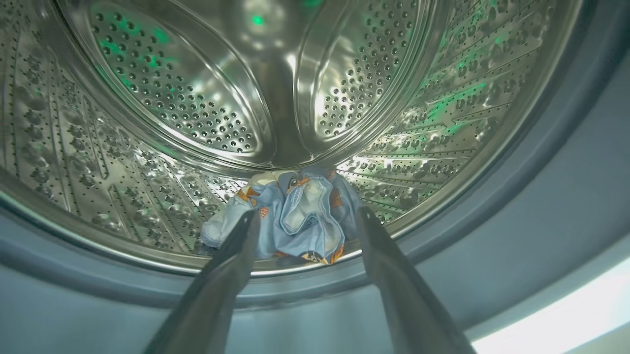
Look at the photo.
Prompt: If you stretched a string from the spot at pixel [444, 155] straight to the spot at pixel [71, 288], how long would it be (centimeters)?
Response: 36.6 cm

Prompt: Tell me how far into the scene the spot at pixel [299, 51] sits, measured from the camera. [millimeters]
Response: 357 mm

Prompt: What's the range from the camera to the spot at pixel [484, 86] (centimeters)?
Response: 28.1 cm

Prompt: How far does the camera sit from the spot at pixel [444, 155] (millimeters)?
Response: 312 mm

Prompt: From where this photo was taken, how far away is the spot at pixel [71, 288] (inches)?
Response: 5.1 in

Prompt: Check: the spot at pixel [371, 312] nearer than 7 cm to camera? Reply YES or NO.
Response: NO

